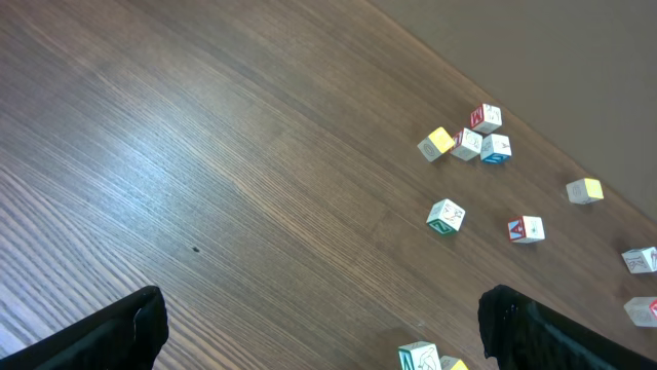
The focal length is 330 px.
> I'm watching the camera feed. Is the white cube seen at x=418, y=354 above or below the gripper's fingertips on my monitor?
In the shot, the white cube seen at x=418, y=354 is below the gripper's fingertips.
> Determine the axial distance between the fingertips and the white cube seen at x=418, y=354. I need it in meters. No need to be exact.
Roughly 0.16 meters.
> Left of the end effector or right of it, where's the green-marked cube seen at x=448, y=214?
Should be right.
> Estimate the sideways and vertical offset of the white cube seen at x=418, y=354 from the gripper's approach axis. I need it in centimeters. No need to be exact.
Aligning the claw with the white cube seen at x=418, y=354 in the end effector's frame takes 9 centimeters to the right and 23 centimeters down.
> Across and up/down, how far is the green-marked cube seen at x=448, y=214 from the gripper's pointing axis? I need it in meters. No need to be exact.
It's 0.14 meters to the right and 0.14 meters down in the gripper's frame.
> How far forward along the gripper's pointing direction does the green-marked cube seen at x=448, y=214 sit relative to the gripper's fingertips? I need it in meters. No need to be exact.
0.28 meters ahead.
